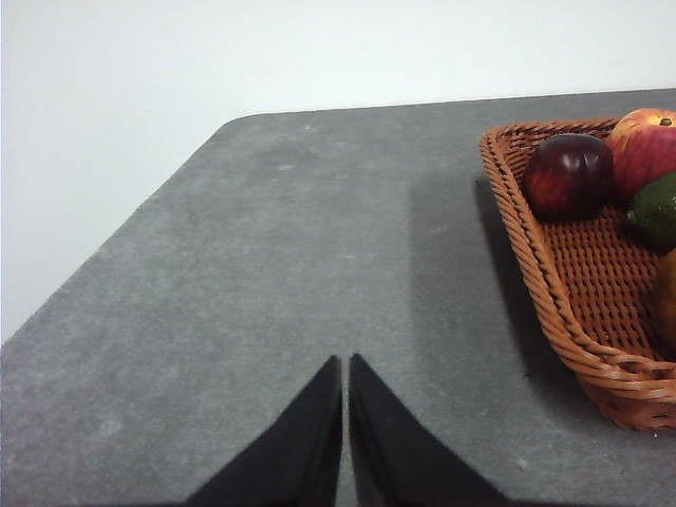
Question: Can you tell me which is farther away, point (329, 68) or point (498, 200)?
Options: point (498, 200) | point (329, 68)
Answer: point (329, 68)

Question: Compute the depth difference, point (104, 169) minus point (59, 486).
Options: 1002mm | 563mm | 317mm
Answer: 563mm

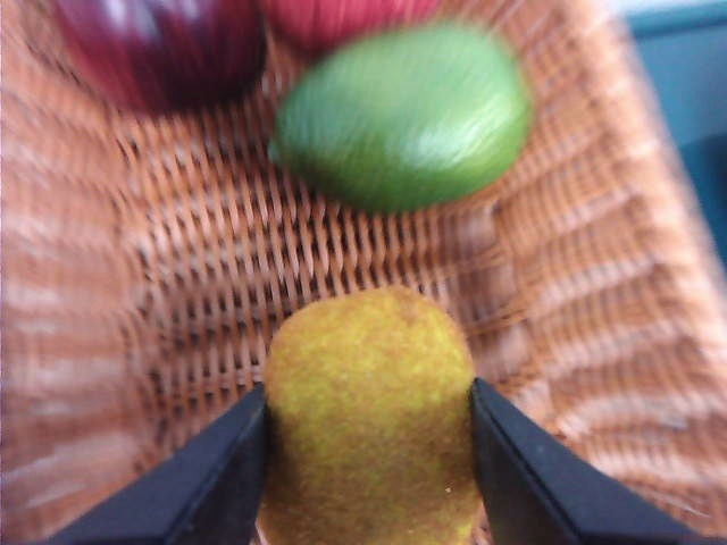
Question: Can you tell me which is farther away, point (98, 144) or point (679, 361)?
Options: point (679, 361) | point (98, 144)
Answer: point (98, 144)

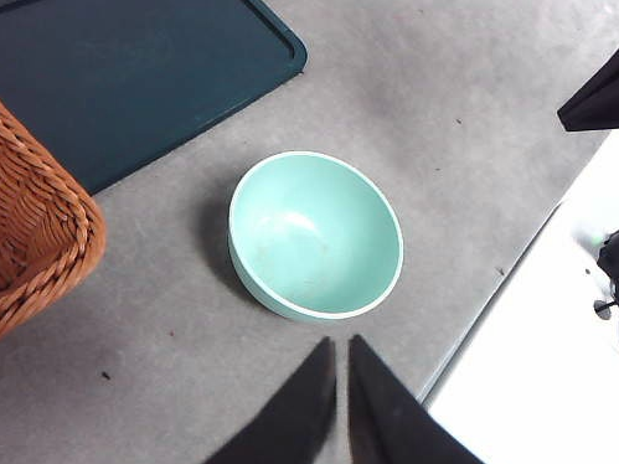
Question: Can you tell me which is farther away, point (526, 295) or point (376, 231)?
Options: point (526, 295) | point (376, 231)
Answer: point (526, 295)

